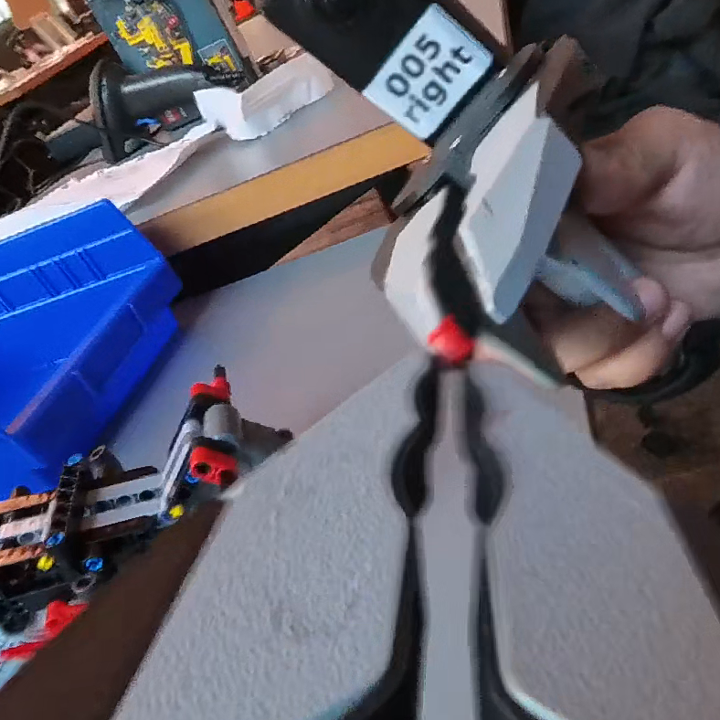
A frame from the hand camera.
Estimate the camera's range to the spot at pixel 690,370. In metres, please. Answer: Approx. 0.261 m
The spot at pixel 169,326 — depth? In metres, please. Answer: Approx. 0.574 m
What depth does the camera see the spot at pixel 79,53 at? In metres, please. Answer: Approx. 3.425 m
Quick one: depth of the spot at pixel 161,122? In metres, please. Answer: Approx. 0.900 m
